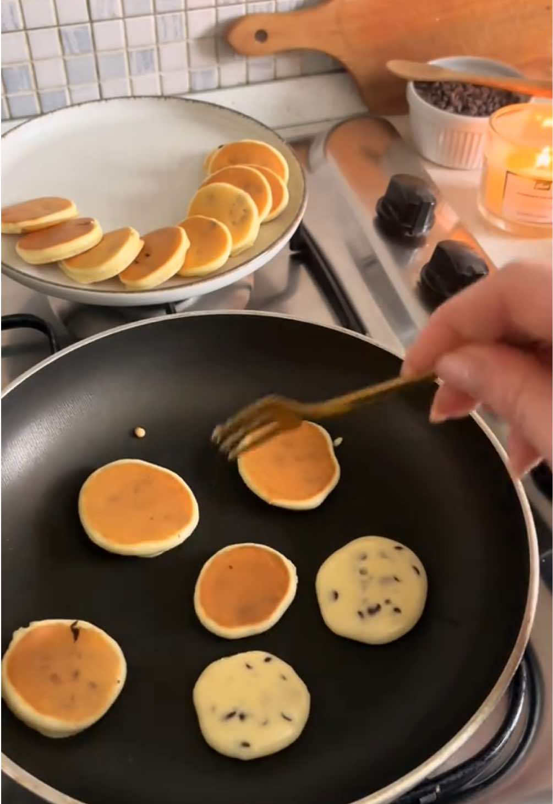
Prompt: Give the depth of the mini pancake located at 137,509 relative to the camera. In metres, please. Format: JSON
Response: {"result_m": 0.626}

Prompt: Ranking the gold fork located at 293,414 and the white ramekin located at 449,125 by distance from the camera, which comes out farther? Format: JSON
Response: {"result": "white ramekin"}

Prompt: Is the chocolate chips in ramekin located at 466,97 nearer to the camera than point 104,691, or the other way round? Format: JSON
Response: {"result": "point 104,691"}

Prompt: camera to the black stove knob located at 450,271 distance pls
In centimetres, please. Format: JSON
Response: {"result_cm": 71.8}

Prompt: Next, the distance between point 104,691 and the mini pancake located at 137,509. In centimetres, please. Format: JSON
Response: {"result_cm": 9.9}

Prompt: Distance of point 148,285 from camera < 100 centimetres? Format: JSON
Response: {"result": true}

